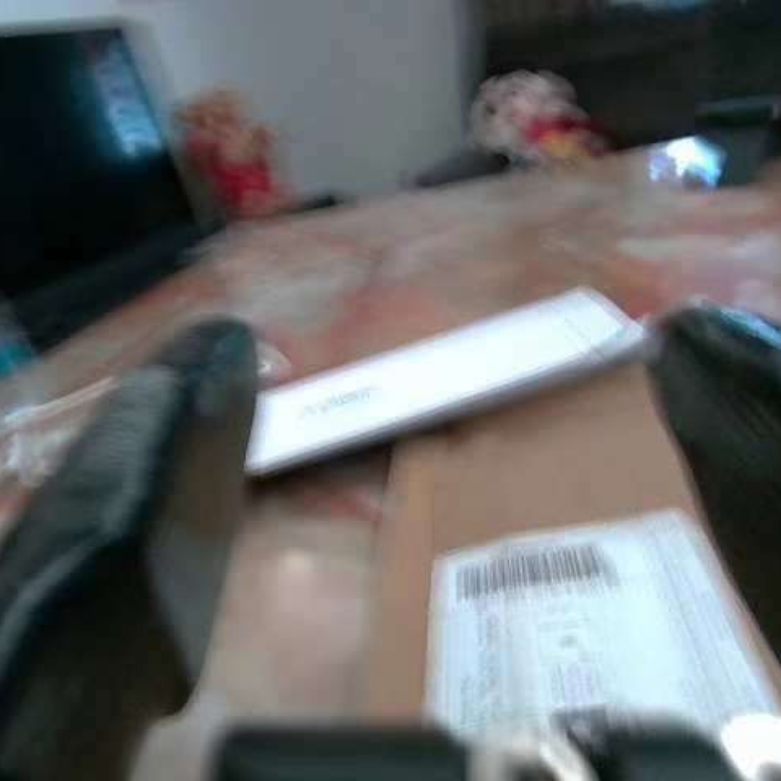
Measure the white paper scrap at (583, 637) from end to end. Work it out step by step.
Actual size ≈ 9.1 cm
Edge pixels: (428, 664), (734, 612)
Size in the image = √((734 - 428)² + (664 - 612)²) = 310 px
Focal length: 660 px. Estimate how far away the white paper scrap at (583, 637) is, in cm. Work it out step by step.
Distance = focal length × actual size / size in the image = 660 × 9.1 / 310 = 19.4 cm
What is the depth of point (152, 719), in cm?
7.0
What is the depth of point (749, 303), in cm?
37.6
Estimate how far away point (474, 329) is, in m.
0.377
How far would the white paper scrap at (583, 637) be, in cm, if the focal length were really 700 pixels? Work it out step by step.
Distance = focal length × actual size / size in the image = 700 × 9.1 / 310 = 20.5 cm
